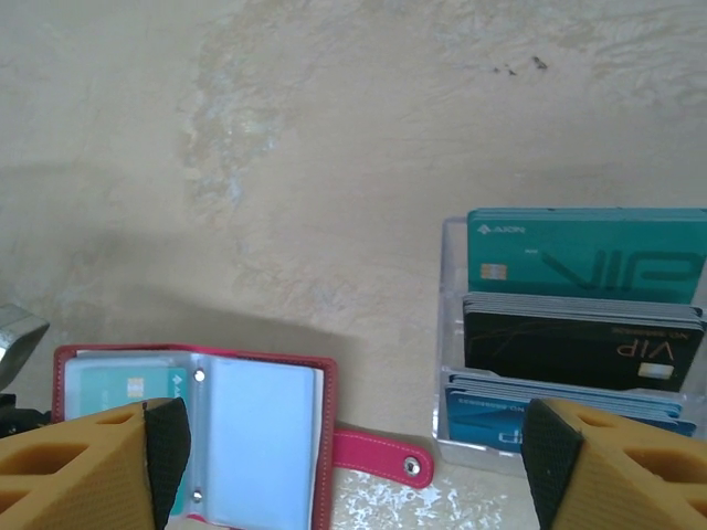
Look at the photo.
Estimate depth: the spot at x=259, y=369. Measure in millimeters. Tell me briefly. Its depth is about 240 millimeters.
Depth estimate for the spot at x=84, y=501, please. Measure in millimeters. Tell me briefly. It's 62 millimeters away.
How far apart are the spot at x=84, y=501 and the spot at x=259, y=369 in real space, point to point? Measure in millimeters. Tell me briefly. roughly 180 millimeters
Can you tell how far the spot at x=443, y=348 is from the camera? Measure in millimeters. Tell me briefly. Looks like 238 millimeters.
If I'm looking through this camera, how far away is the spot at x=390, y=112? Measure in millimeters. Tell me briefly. Roughly 287 millimeters from the viewpoint.
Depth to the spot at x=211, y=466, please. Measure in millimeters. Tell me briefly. I'd say 247 millimeters.
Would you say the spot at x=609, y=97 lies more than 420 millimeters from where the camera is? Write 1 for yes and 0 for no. 0
